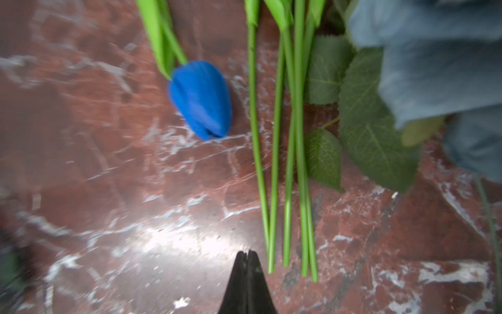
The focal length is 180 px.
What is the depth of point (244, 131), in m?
0.132
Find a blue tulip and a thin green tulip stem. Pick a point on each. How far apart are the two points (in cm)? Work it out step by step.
Blue tulip: at (197, 87), depth ≈ 9.9 cm
Thin green tulip stem: at (251, 28), depth ≈ 11.9 cm
Gap in the image plane ≈ 5.4 cm
Depth gap = 11.9 - 9.9 = 2.0 cm
Total distance = √(gap in the image plane² + depth gap²) = √(5.4² + 2.0²) = 5.8 cm
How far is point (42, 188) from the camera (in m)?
0.149
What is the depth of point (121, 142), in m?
0.139
